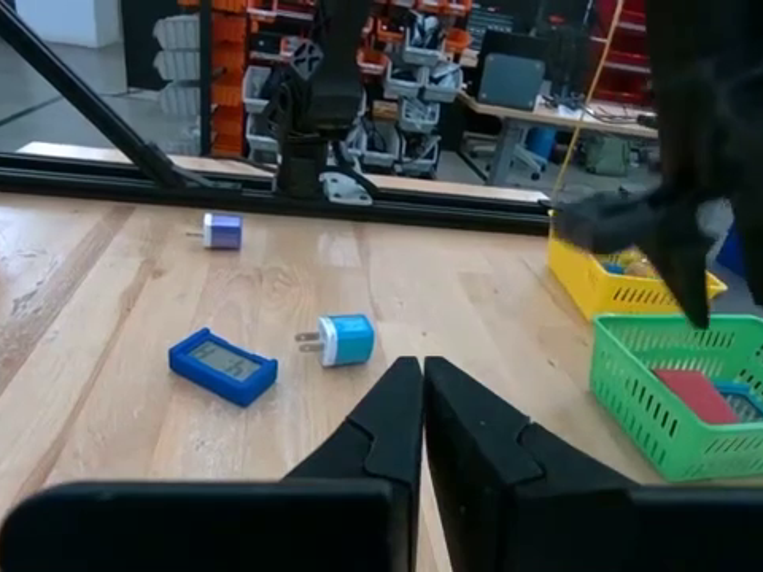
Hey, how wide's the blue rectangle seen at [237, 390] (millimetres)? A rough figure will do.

33 mm

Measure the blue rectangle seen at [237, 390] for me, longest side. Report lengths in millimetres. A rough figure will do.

67 mm

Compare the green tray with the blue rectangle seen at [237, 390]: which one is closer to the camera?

the blue rectangle

